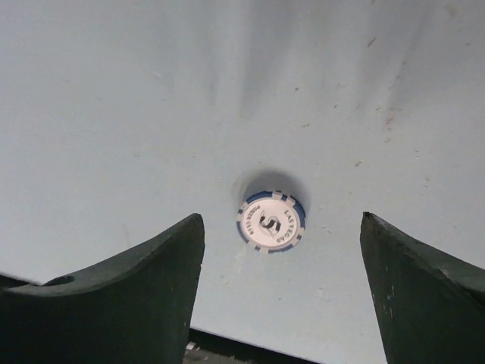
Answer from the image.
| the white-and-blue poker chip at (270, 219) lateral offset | 0.7 cm to the left. |
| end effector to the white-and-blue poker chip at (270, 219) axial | 2.3 cm. |
